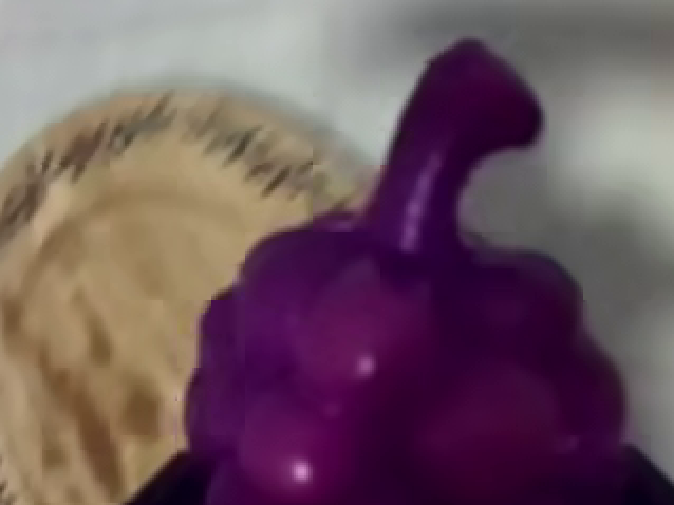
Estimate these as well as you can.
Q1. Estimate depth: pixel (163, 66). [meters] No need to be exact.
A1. Somewhere near 0.39m.

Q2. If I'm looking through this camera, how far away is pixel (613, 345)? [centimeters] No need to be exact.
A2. Close to 33cm.

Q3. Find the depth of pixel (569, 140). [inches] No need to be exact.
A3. The camera is 13in from pixel (569, 140).

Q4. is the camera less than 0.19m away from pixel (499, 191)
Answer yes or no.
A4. No

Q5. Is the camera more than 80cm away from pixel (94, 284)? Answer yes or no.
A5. No

